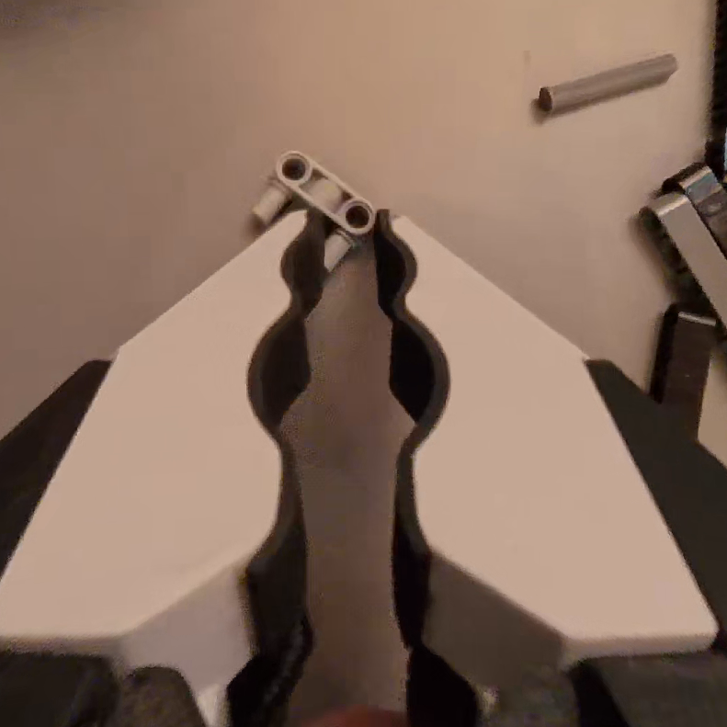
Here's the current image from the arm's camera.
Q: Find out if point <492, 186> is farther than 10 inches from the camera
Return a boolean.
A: False
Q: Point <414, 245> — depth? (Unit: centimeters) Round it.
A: Approximately 12 centimeters.
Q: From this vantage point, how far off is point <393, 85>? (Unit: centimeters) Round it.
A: Approximately 16 centimeters.
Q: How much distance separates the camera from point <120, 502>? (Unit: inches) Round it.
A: Approximately 3 inches.
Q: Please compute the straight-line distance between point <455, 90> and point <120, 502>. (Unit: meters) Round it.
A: Approximately 0.12 meters.
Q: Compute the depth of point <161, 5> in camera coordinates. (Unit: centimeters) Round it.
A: Approximately 15 centimeters.
